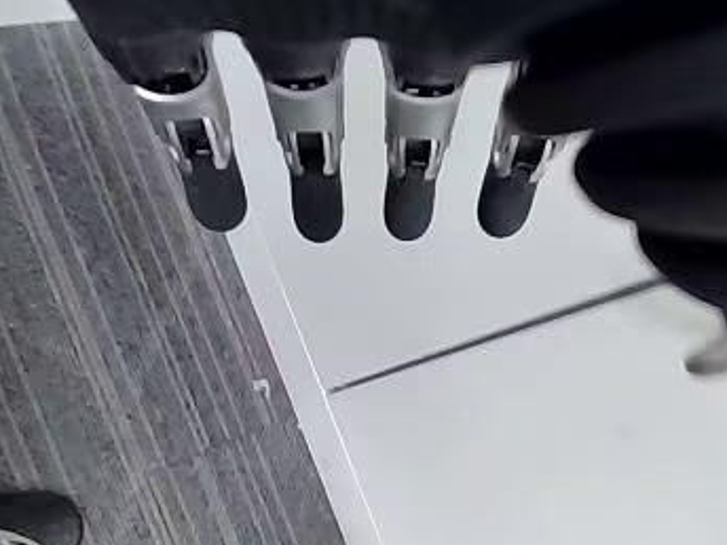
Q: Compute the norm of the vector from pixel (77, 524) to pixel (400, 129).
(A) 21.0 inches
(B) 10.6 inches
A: (A)
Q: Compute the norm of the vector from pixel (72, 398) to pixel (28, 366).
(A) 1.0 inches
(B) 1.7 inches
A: (B)
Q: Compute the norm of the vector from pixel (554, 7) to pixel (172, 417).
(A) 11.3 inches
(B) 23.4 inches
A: (B)
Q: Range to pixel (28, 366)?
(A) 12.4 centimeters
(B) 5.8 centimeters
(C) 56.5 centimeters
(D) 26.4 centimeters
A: (C)
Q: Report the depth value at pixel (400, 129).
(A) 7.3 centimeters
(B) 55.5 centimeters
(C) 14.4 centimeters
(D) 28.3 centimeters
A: (C)
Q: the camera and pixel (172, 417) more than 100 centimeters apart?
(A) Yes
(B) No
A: (B)
